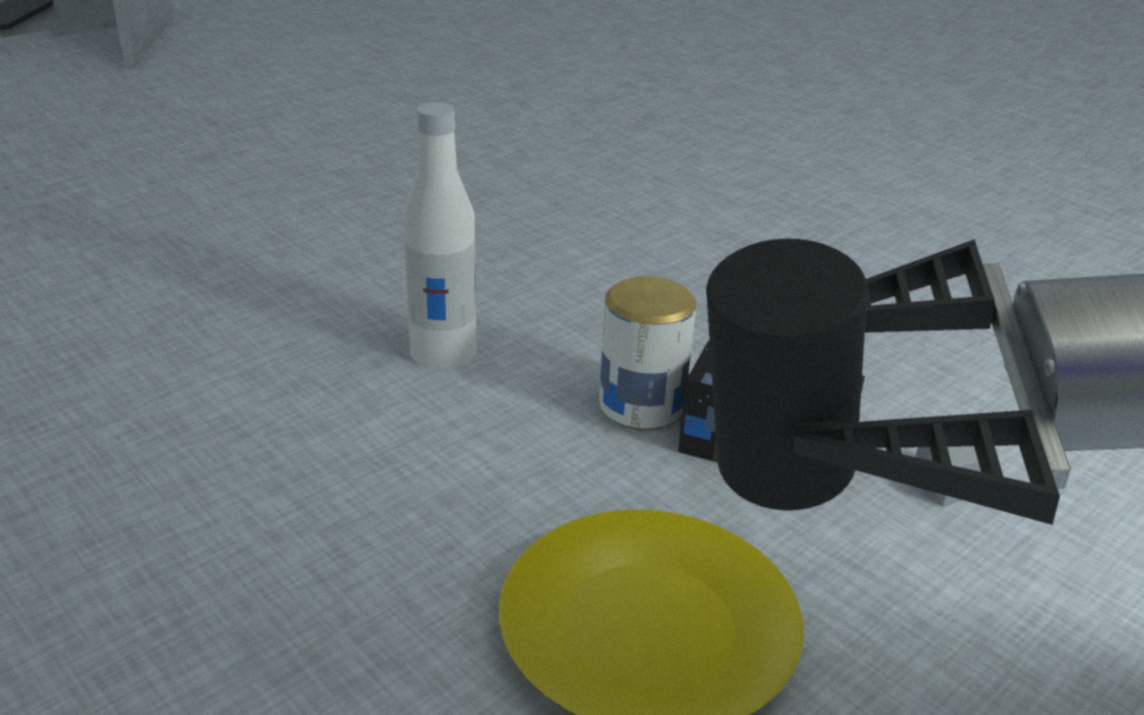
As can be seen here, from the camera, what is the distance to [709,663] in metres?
0.711

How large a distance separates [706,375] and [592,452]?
11.3cm

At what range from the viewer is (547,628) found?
2.379 feet

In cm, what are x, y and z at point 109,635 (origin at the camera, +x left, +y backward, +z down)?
(29.9, -71.8, 17.9)

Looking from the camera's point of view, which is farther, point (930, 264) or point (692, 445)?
point (692, 445)

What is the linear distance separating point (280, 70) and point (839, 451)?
4.896 ft

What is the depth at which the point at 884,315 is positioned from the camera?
36.2 cm

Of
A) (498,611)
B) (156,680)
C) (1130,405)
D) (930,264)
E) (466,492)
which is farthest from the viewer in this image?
(466,492)

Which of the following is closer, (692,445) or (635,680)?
(635,680)

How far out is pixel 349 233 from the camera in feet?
3.968

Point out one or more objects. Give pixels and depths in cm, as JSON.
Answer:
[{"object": "bottle", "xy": [440, 248], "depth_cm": 92.8}, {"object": "can", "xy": [646, 351], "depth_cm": 88.0}]

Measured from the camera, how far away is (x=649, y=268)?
45.94 inches

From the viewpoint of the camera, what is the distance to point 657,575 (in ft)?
2.550

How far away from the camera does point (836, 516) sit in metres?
0.843

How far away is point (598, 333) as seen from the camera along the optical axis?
1053mm

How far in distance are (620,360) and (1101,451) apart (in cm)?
41.0

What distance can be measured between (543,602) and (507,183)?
0.703 m

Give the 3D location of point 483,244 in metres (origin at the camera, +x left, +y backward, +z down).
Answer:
(0.095, -1.200, -0.122)
